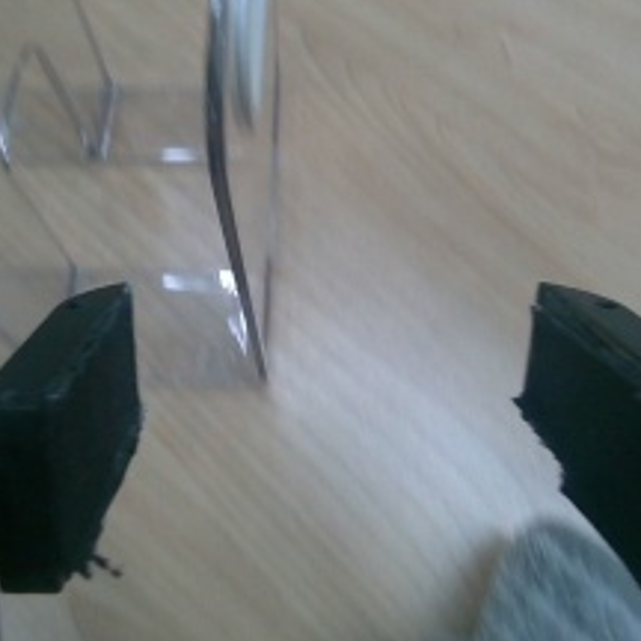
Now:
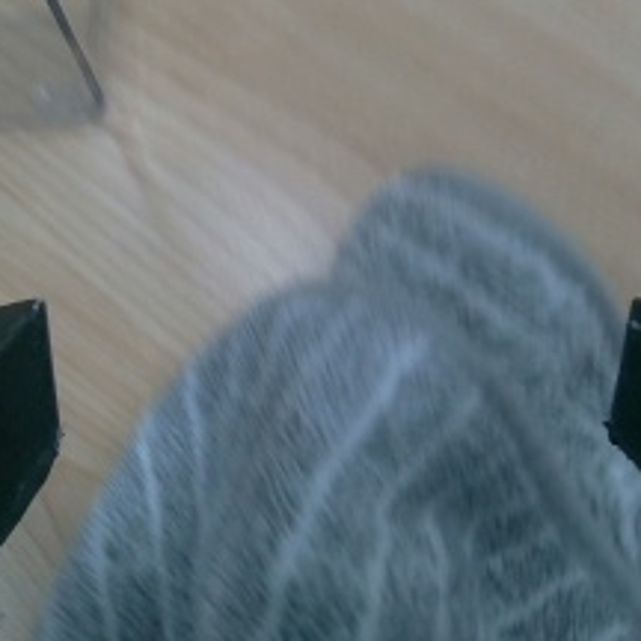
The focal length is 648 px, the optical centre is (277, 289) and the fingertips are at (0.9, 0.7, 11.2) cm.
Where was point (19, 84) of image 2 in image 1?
[188, 343]
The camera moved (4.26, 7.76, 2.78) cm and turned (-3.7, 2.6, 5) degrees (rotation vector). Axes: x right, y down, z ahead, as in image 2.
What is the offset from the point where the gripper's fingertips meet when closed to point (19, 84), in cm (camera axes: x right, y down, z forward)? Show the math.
In image 1: (188, 343)
Lens distortion: small
With the camera's turn undone = (188, 343) rotated by (3.7, -2.6, -5) degrees = (161, 310)
Parallax in y = 310 - 84 = 226 px
Pixels from centre = 310 - 289 = 21 px
Depth = (focal length * move down - pixels from centre * move ahead) / parallax = (648 * 7.76 - 21 * 2.78) / 226 = (5028.48 - 58.38) / 226 = 4970.1 / 226 = 22.0 cm
Right of the camera = (x - centre x) * depth / focal length = (19 - 277) * 22.0 / 648 = -8.8 cm
Down from the camera = (y - centre y) * depth / focal length = (84 - 289) * 22.0 / 648 = -7.0 cm
From the fingertips = (right, down, depth) - fingertips = (-8.8, -7.0, 22.0) - (0.9, 0.7, 11.2) = (-9.7, -7.7, 10.8) cm
Is that point where the fingertips would close? no
